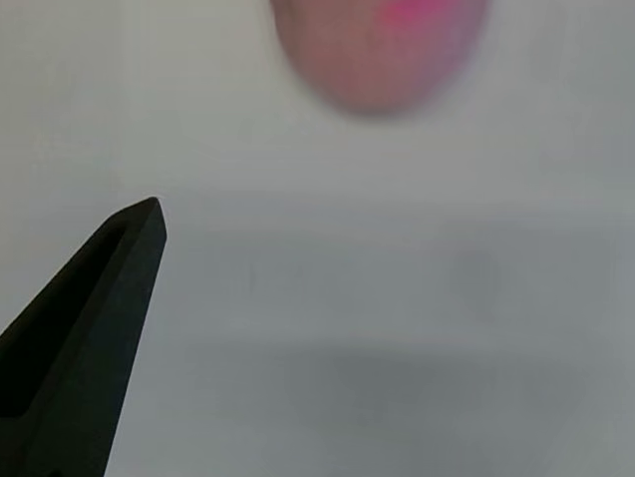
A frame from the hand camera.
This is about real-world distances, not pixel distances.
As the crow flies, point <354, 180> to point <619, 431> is 13.1 cm.
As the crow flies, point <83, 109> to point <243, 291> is 8.0 cm.
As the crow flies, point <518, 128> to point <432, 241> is 4.9 cm.
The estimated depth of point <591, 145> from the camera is 21.9 cm.
